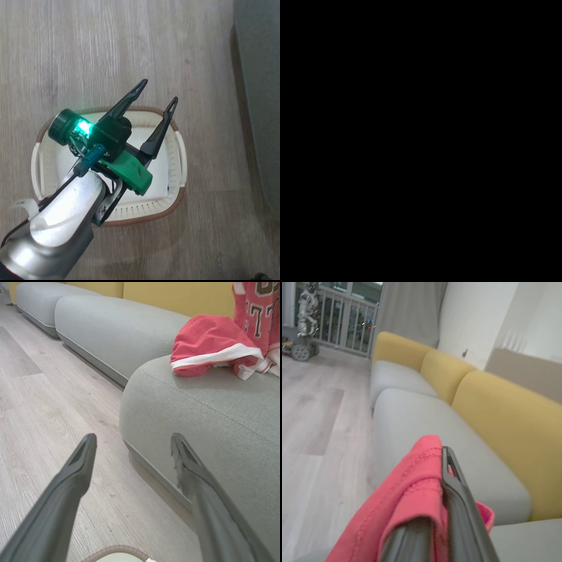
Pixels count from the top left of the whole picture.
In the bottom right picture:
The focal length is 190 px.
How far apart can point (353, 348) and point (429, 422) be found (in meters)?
3.187

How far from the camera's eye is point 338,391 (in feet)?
7.087

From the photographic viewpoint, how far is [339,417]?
5.440 ft

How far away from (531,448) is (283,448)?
131.7 cm

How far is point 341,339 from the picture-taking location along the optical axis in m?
3.580

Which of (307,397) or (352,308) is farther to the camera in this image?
(352,308)

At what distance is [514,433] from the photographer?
3.204 ft

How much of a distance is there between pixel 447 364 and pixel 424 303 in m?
1.938

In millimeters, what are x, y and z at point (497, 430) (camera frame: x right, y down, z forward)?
(444, 55, 1107)

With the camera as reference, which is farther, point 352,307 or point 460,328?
point 352,307

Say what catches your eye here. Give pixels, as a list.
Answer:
- red clothing (408, 504)

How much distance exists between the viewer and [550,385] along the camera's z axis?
1147mm

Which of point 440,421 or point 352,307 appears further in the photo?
point 352,307

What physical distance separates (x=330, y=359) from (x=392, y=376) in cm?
200.2

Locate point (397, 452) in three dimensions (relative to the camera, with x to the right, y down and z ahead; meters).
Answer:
(-0.099, 0.125, 0.792)

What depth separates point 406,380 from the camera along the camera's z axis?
73.68 inches

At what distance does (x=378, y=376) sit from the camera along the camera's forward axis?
1.871 m

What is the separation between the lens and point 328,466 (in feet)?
3.681
